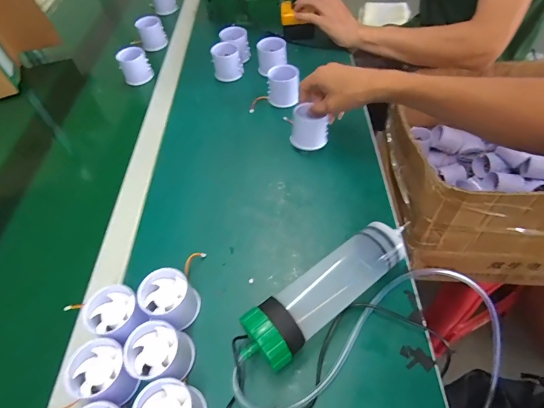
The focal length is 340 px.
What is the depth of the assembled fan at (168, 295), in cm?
38.1
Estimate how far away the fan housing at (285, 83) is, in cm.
60.0
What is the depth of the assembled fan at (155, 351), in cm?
34.6
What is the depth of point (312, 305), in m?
0.345
